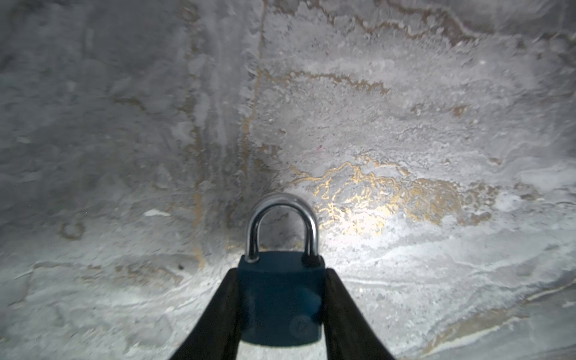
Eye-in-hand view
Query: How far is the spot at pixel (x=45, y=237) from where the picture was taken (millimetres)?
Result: Roughly 120 mm.
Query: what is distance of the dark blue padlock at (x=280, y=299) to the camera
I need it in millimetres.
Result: Roughly 82 mm.
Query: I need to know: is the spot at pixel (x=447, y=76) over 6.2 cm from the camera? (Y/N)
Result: Y.
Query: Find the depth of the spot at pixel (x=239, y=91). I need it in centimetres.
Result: Roughly 11.3 cm.
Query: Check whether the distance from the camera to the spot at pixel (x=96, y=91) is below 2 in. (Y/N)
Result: N.
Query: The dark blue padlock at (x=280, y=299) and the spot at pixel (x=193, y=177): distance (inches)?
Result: Roughly 3.1 in.
